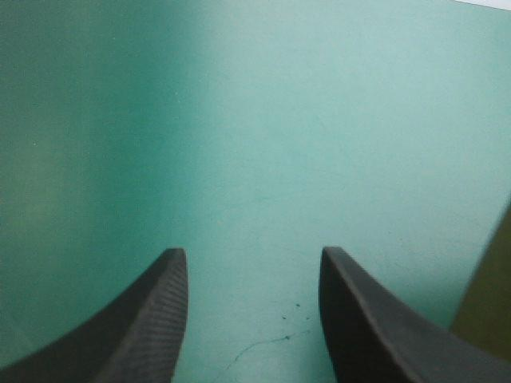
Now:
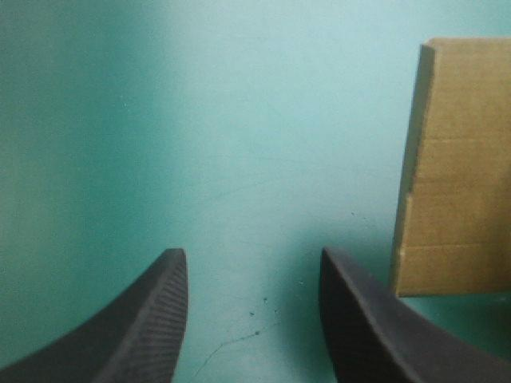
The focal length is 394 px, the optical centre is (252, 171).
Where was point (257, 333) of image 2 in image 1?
[287, 337]
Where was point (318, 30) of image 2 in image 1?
[370, 48]
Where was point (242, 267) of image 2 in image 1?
[277, 271]
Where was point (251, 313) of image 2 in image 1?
[283, 318]
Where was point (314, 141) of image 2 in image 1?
[357, 157]
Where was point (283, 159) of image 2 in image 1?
[325, 170]
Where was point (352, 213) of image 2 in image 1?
[389, 232]
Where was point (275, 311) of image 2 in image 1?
[306, 318]
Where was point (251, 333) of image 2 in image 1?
[282, 337]
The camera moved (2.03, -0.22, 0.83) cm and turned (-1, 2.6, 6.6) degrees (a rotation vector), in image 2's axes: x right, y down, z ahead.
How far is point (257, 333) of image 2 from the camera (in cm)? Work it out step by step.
Match in image 1: (287, 337)
Lens distortion: small
Corrected for the turn = (287, 337) rotated by (1, -2.6, -6.6) degrees = (287, 324)
Shift in x = 287 − 257 = 30 px
Pixels from centre = 287 − 252 = 35 px
Depth = (focal length × move right − pixels from centre × move ahead) / shift = (394 × 2.03 − 35 × 0.83) / 30 = (799.82 − 29.05) / 30 = 770.77 / 30 = 25.7 cm
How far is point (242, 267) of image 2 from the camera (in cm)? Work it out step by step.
Match in image 1: (277, 271)
Lens distortion: small
Corrected for the turn = (277, 271) rotated by (1, -2.6, -6.6) degrees = (270, 261)
Shift in x = 270 − 242 = 28 px
Pixels from centre = 270 − 252 = 18 px
Depth = (focal length × move right − pixels from centre × move ahead) / shift = (394 × 2.03 − 18 × 0.83) / 28 = (799.82 − 14.94) / 28 = 784.88 / 28 = 28.0 cm
